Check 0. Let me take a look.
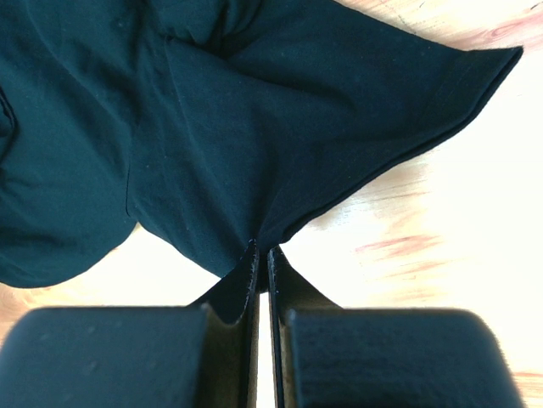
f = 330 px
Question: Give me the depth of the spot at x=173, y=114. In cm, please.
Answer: 20.3

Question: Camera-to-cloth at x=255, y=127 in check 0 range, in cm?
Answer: 17.9

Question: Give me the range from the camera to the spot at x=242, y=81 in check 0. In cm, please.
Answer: 17.4

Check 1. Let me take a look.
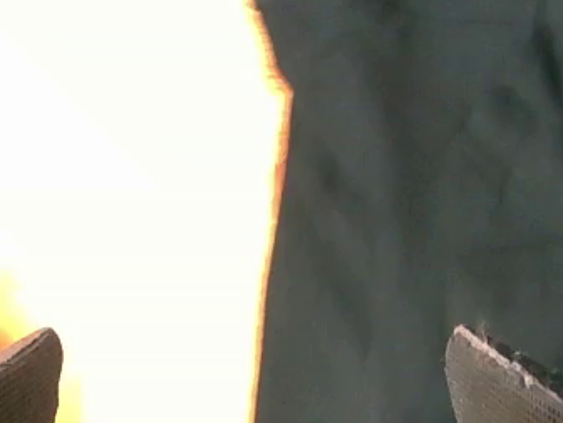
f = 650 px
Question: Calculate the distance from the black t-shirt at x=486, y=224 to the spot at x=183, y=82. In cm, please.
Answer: 24.4

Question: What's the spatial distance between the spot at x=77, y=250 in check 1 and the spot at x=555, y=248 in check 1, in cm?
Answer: 37.7

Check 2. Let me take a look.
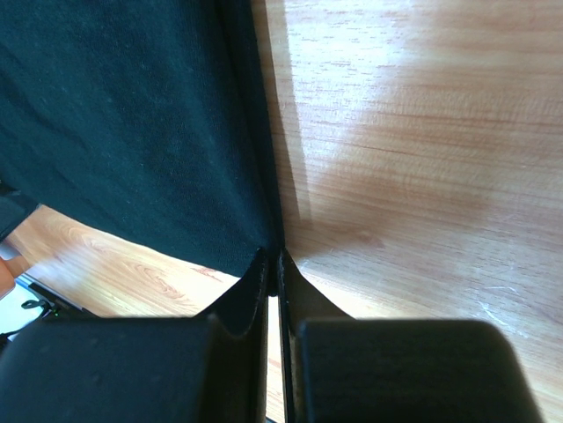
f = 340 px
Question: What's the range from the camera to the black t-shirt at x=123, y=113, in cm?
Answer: 13.4

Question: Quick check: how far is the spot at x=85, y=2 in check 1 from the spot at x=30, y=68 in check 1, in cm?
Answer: 9.3

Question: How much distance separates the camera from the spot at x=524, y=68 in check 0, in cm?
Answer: 14.0

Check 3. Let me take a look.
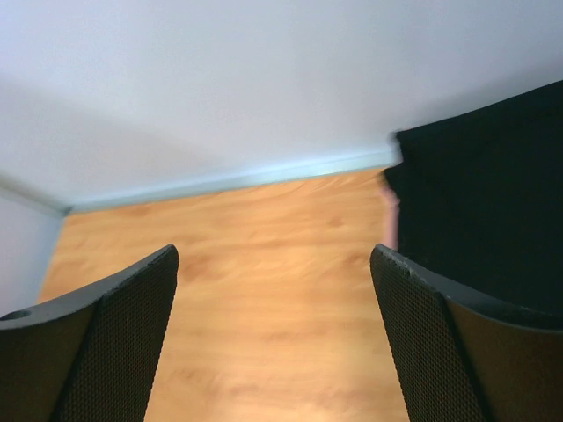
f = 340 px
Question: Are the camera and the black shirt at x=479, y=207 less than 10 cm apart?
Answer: Nope

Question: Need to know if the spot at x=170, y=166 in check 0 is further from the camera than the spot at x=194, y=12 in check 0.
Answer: Yep

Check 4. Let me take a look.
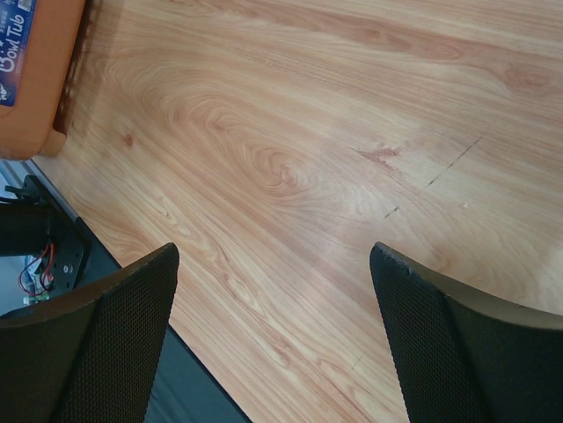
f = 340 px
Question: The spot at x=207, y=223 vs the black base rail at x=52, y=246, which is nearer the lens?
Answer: spot at x=207, y=223

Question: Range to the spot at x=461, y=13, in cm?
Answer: 17.2

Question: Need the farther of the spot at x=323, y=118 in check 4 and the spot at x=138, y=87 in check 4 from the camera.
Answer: spot at x=138, y=87 in check 4

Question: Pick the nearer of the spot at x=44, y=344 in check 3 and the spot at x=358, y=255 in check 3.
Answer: spot at x=44, y=344 in check 3

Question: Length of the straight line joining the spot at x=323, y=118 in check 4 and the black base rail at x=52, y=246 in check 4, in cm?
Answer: 36.8

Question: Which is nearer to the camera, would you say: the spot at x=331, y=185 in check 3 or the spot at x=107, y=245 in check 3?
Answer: spot at x=331, y=185 in check 3

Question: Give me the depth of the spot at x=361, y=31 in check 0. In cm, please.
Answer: 15.4

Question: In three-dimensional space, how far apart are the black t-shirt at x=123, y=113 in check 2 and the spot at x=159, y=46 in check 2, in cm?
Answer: 4.2

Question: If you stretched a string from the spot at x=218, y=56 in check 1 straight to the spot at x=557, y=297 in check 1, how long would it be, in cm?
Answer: 26.7

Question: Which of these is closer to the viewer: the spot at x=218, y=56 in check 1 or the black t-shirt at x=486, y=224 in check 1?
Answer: black t-shirt at x=486, y=224 in check 1

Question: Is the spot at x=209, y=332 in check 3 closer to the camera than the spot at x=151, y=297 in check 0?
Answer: Nope

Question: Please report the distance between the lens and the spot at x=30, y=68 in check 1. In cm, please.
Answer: 59.5

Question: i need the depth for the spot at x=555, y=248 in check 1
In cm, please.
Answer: 30.2

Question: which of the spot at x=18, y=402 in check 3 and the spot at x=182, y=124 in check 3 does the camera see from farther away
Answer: spot at x=182, y=124 in check 3

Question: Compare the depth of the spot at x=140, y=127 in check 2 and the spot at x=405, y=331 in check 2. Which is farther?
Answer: spot at x=140, y=127 in check 2

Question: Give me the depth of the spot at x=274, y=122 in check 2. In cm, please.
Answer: 10.8

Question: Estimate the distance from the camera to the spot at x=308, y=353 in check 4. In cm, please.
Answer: 21.5

